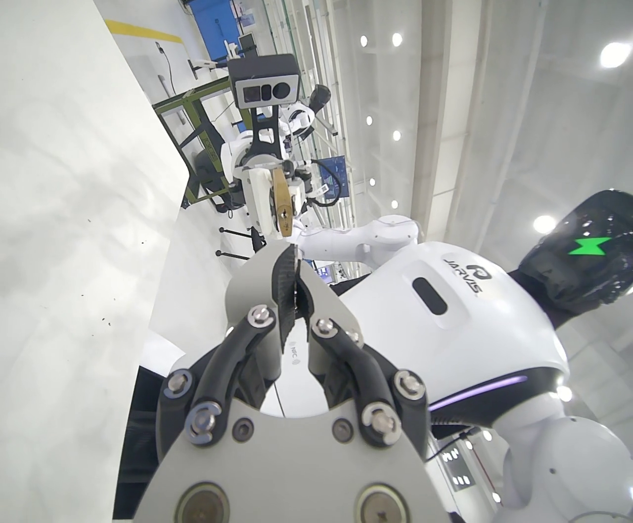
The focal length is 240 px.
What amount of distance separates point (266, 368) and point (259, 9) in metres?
6.872

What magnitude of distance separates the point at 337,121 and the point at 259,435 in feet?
20.128

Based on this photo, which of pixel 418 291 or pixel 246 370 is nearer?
pixel 246 370

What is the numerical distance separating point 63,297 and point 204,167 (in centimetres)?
202.7

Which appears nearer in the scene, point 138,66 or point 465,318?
point 465,318

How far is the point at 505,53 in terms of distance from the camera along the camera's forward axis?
211.9 centimetres

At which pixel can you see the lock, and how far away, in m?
[282,202], 0.176 m

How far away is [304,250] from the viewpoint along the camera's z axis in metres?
0.634

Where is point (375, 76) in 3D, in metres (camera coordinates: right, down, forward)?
(1.385, -3.418, 4.151)

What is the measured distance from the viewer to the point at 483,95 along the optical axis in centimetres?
256.9

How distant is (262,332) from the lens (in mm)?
85

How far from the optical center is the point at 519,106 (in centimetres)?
220.3

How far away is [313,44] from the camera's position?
174.03 inches

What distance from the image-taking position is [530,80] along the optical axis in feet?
6.569

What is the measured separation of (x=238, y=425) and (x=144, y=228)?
0.424m

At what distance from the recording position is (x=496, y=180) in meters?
2.831

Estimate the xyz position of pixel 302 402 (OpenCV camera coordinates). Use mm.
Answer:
(5, 201, 340)

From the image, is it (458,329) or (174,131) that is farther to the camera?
(174,131)
